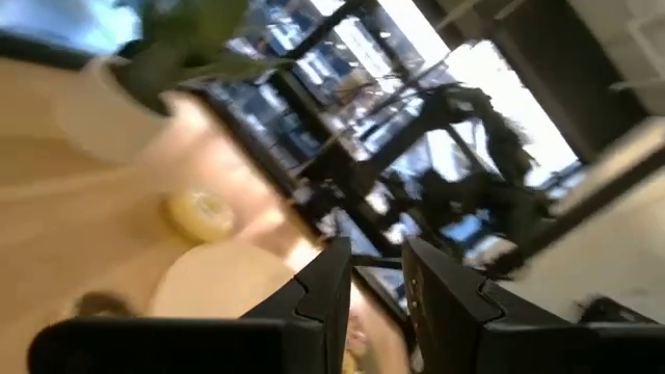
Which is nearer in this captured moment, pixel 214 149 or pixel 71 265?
pixel 71 265

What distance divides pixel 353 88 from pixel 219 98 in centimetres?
88.8

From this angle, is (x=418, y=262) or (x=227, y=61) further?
(x=227, y=61)

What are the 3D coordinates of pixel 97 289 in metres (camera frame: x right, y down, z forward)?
(-0.175, 0.073, 0.245)

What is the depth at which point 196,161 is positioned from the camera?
528mm

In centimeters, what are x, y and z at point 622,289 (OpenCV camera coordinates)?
(218.7, 75.0, 253.1)

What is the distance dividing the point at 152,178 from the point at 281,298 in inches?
15.73

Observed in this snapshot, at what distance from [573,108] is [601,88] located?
24.8 cm

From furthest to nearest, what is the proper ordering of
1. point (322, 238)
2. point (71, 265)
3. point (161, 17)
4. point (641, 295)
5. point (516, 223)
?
1. point (641, 295)
2. point (322, 238)
3. point (516, 223)
4. point (161, 17)
5. point (71, 265)

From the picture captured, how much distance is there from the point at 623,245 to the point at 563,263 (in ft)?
1.415

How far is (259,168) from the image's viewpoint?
754mm

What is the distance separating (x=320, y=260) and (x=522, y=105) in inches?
124.56

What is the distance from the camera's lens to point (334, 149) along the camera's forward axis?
105.0cm

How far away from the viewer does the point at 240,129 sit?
0.753 m

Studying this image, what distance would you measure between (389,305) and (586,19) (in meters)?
2.983

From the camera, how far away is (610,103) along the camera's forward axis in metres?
2.649

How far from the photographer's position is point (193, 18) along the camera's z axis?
303mm

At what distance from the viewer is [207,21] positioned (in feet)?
0.996

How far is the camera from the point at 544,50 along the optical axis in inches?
103.83

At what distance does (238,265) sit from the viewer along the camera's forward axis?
426 millimetres

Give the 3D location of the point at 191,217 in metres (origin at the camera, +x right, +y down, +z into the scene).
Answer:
(-0.161, 0.030, 0.376)

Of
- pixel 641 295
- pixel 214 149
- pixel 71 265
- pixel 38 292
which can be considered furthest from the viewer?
pixel 641 295
